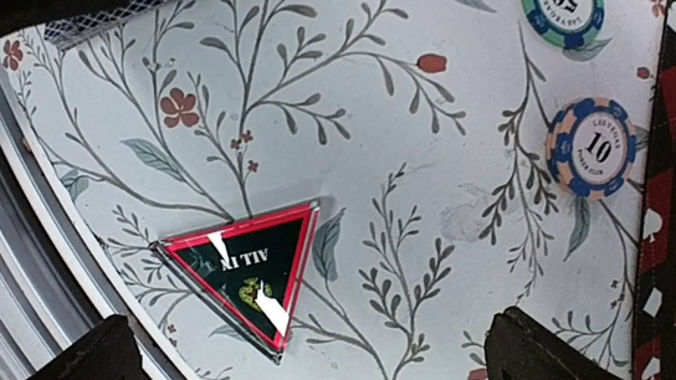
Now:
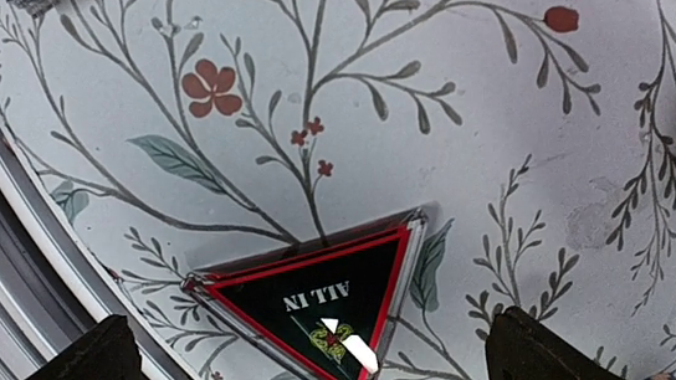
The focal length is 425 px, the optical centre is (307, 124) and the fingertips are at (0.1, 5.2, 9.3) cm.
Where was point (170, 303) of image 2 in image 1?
[141, 265]
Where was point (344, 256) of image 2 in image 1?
[264, 229]
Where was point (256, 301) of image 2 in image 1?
[201, 260]
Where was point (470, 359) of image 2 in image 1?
[368, 327]
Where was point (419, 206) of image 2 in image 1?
[318, 197]
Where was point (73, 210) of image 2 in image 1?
[76, 191]
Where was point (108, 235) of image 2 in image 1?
[100, 210]
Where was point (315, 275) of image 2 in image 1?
[243, 242]
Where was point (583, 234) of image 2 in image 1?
[456, 228]
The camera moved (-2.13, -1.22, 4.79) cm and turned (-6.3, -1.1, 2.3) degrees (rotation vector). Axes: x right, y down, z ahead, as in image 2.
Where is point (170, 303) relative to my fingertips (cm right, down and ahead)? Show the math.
Match in image 1: (141, 265)
Lens distortion: significant, but it mostly cancels in the depth
Corrected for the turn = (141, 265) rotated by (6.3, 1.1, -2.3) degrees = (160, 220)
Shift in y = 220 − 303 = -83 px
Pixels from centre = 220 − 124 = 96 px
Depth = (focal length × move down − pixels from centre × move ahead) / shift = (425 × (-1.22) − 96 × 4.79) / (-83) = (-518.5 − 459.84) / (-83) = -978.34 / (-83) = 11.8 cm
Right of the camera ≈ -4.2 cm
Down from the camera ≈ 5.5 cm
From the fingertips = (right, down, depth) − fingertips = (-4.2, 5.5, 11.8) − (0.1, 5.2, 9.3) = (-4.3, 0.3, 2.5) cm
Between the fingers? no
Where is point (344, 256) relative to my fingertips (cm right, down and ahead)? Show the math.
Match in image 1: (264, 229)
Lens distortion: small
Corrected for the turn = (264, 229) rotated by (6.3, 1.1, -2.3) degrees = (276, 182)
Shift in y = 182 − 256 = -74 px
Pixels from centre = 182 − 124 = 58 px
Depth = (focal length × move down − pixels from centre × move ahead) / shift = (425 × (-1.22) − 58 × 4.79) / (-74) = (-518.5 − 277.82) / (-74) = -796.32 / (-74) = 10.8 cm
Right of the camera ≈ 1.0 cm
Down from the camera ≈ 3.5 cm
From the fingertips = (right, down, depth) − fingertips = (1.0, 3.5, 10.8) − (0.1, 5.2, 9.3) = (0.9, -1.7, 1.5) cm
Between the fingers? no
